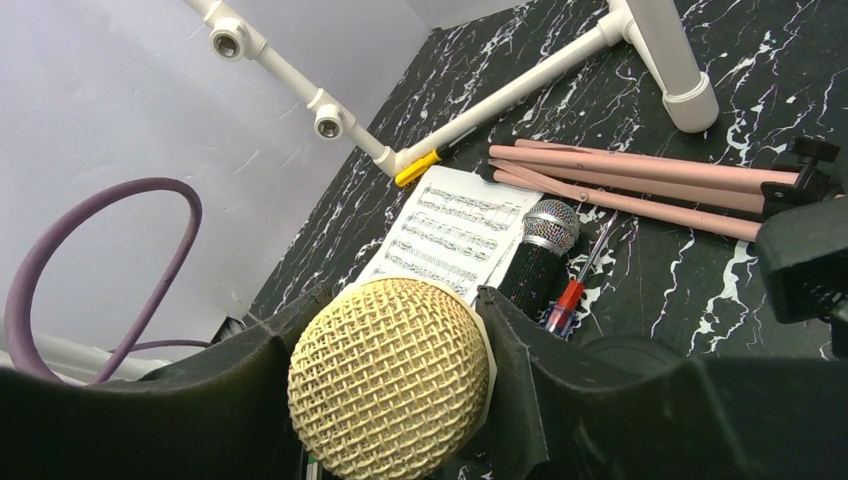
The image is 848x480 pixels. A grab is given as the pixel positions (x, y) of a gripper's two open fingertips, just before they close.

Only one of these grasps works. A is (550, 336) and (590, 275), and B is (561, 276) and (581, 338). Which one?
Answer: A

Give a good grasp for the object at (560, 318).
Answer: [[552, 344], [590, 269]]

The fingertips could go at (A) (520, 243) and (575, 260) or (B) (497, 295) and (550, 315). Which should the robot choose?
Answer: A

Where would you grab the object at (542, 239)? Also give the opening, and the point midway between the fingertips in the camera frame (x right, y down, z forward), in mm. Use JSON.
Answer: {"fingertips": [[511, 247], [589, 261]], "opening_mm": 84, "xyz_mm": [110, 8, 390]}

